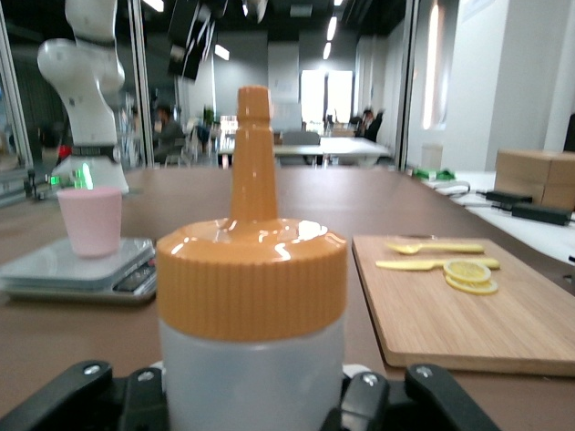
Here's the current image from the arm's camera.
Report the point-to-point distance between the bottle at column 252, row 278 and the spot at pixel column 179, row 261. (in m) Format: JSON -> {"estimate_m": 0.018}
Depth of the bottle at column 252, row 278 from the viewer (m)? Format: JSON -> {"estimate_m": 0.077}
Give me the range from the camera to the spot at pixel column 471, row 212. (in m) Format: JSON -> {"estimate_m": 0.856}
